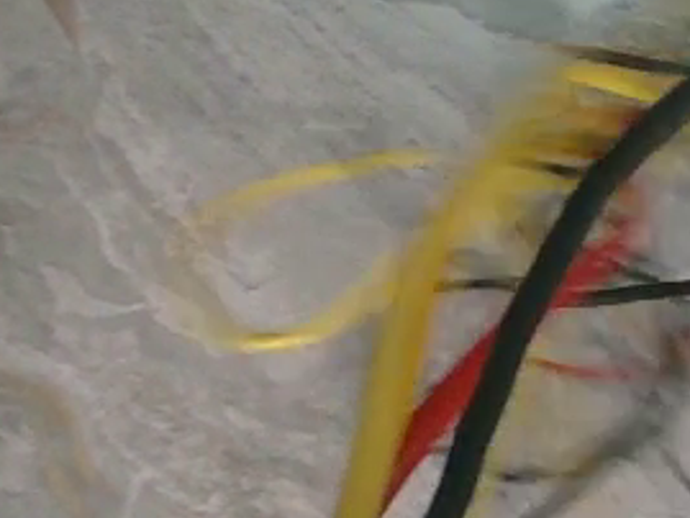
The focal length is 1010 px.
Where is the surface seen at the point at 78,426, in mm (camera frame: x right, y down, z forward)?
(-87, 55, 324)

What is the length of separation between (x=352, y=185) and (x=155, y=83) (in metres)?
0.078

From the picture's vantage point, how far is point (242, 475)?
12.80 inches

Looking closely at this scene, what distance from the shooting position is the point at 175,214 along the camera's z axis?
340 mm

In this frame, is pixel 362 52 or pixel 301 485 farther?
pixel 362 52

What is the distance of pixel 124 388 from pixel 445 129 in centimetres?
14.0

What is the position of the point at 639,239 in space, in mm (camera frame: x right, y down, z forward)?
(101, -7, 349)

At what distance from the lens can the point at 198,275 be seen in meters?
0.336

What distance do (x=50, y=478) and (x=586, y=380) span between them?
0.585ft

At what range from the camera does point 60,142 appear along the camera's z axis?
1.121ft

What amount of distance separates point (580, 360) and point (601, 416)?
0.77 inches

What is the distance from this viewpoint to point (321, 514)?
0.325 metres

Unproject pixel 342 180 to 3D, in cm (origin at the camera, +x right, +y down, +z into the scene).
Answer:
(-0.1, -2.7, 34.6)

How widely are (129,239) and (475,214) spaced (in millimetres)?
118

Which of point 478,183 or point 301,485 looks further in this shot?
point 478,183

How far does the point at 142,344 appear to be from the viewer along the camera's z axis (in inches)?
13.02

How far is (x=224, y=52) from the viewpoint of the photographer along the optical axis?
13.86 inches

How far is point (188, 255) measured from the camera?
0.337 meters

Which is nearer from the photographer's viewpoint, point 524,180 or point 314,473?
point 314,473

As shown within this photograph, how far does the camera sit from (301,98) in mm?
350

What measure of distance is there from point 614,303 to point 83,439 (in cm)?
18.2
